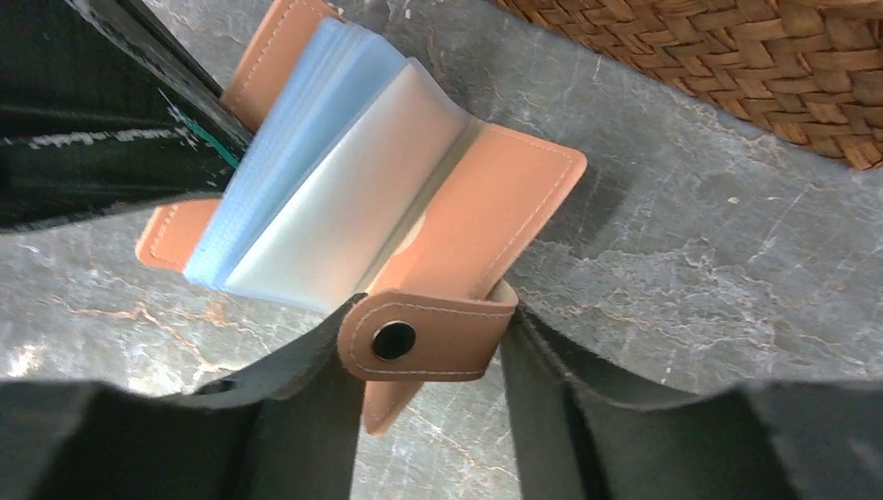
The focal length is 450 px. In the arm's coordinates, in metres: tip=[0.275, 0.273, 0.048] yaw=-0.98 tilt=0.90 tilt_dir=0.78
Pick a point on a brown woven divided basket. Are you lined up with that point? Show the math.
Brown woven divided basket: pixel (780, 59)
Spot straight below the gripper: (434, 302)
Error right in the image ≈ 0.095 m
Error up in the image ≈ 0.066 m
Image right, in the arm's axes = (cos(yaw), sin(yaw)) = (cos(-0.98), sin(-0.98)) = (0.557, -0.830)
Image up, in the arm's axes = (-sin(yaw), cos(yaw)) = (0.830, 0.557)
Move = error right · image right + error up · image up = 0.095 · (0.557, -0.830) + 0.066 · (0.830, 0.557) = (0.108, -0.042) m
New position = tip + move = (0.275, 0.273) + (0.108, -0.042) = (0.383, 0.231) m
Length of the move = √(0.108² + (-0.042)²) = 0.116 m
Lined up (within 0.02 m)? 0.116 ≥ 0.02, so no
